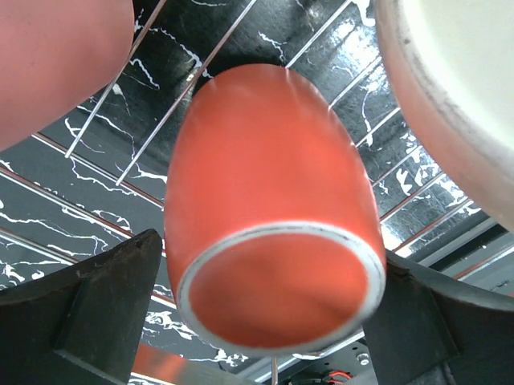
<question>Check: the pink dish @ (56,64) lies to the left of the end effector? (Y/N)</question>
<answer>Y.</answer>
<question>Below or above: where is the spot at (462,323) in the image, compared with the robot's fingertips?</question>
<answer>Below.</answer>
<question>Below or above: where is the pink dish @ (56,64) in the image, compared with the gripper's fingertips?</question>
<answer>Above.</answer>
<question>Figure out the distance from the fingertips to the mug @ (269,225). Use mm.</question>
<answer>79 millimetres.</answer>
